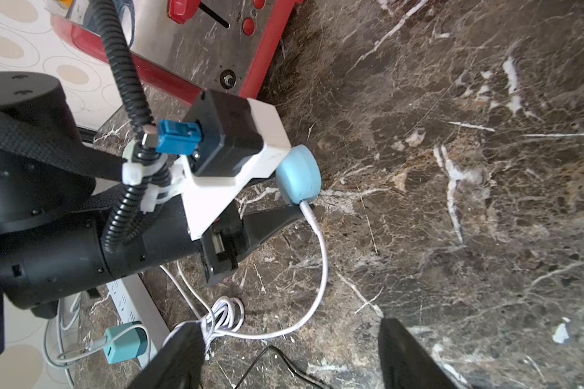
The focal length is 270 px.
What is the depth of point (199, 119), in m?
0.128
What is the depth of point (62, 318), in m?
0.670
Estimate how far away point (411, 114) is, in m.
0.235
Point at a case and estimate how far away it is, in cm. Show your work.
Position in the image: (298, 175)
Edges: (277, 184), (318, 167)
Size in the image = √((318 - 277)² + (184 - 167)²) = 44 px
Real size ≈ 3.7 cm
Depth = focal length · real size / size in the image = 270 · 3.7 / 44 = 22.7 cm
